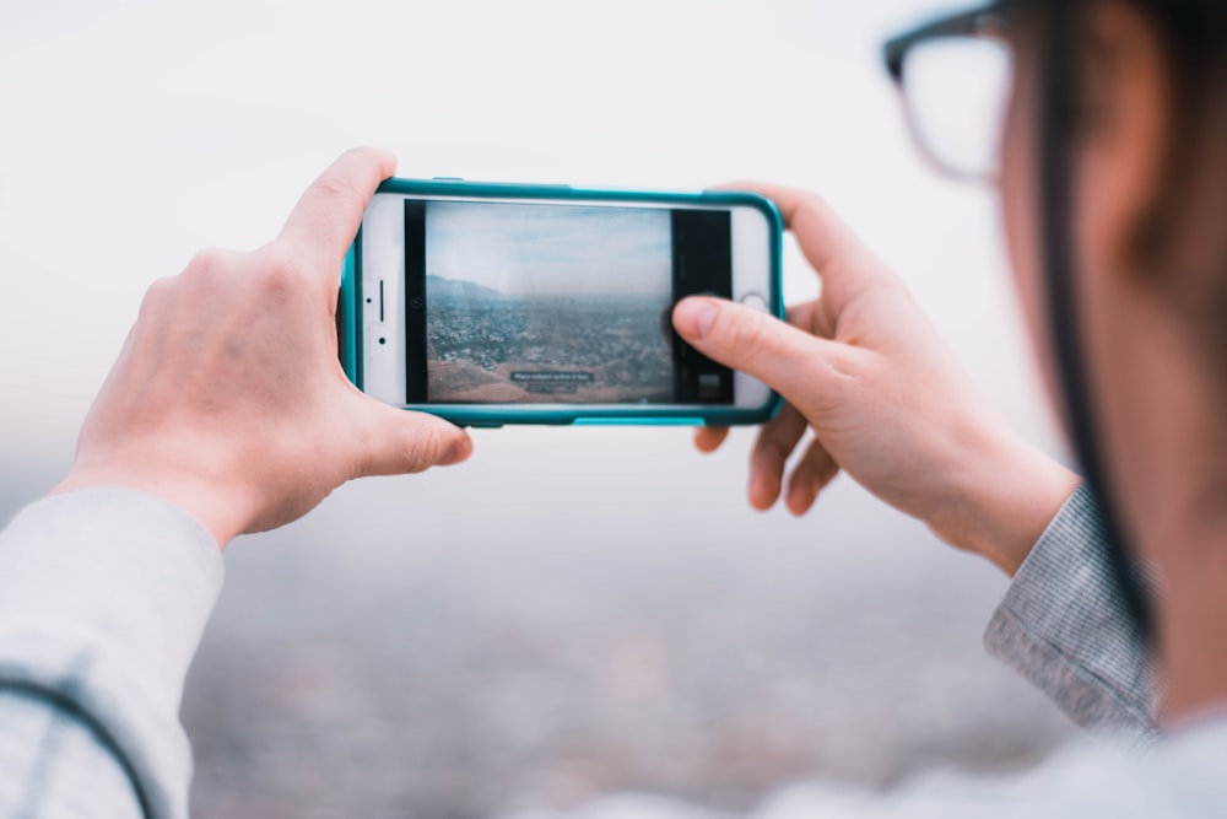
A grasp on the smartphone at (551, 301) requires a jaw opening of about 7.7 centimeters.
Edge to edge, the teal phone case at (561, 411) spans 7.6 centimeters.
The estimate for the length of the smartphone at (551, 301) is 14.3 centimeters.
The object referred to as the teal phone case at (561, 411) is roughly 14.3 centimeters long.
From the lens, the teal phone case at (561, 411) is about 41.4 centimeters away.
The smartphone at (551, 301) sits 42.2 centimeters from the camera.
